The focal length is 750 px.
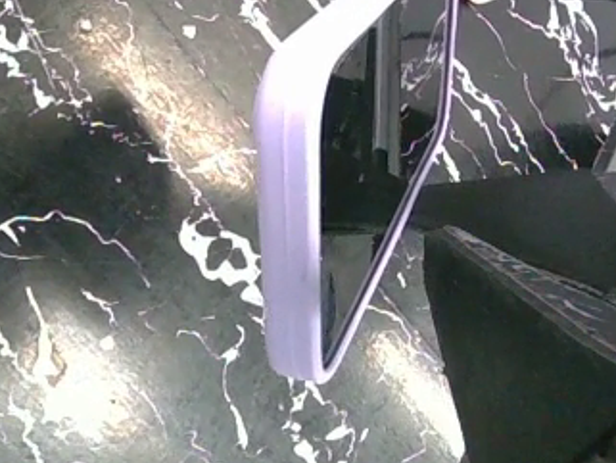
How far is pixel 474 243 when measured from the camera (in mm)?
139

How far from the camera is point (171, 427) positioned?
1.000ft

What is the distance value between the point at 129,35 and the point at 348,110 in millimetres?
180

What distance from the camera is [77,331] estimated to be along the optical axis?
0.28 m

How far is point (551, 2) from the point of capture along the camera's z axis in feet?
1.64

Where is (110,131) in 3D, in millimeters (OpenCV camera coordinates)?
(-79, -40, 292)

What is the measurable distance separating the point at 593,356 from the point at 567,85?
446 millimetres

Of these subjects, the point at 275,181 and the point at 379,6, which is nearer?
the point at 275,181

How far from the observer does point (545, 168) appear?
481 millimetres

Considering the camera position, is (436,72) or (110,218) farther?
(110,218)

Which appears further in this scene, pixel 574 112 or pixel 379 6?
pixel 574 112

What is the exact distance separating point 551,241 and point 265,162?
0.11m

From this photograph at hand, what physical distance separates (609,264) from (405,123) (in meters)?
0.07

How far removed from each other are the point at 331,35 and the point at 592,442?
79 millimetres

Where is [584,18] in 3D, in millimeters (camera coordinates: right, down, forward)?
(188, -147, 523)

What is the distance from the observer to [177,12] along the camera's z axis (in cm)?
31.4

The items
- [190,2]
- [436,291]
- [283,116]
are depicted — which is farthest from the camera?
[190,2]

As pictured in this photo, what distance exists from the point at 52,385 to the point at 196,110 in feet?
0.41

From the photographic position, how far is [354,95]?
0.15m

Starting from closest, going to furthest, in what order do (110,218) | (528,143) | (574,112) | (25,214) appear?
(25,214) → (110,218) → (528,143) → (574,112)

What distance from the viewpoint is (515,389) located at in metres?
0.11

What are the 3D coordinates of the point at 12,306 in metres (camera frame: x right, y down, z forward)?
(-0.107, 0.027, 0.264)

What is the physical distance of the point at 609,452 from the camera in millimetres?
90
